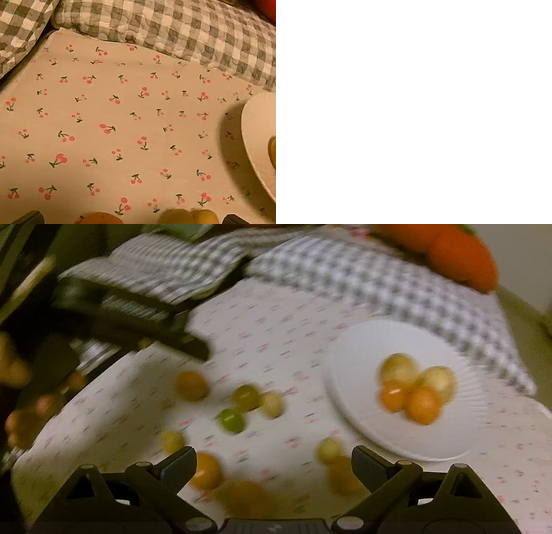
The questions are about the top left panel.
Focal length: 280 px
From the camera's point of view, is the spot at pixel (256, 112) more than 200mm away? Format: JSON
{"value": true}

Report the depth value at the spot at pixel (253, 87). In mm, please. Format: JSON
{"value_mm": 423}

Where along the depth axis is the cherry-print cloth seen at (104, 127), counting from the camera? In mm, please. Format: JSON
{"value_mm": 305}

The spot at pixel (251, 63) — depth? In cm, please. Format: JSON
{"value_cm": 42.6}

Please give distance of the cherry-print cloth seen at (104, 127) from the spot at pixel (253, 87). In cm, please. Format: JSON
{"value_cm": 25.9}

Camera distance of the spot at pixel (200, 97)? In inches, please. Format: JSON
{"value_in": 15.1}

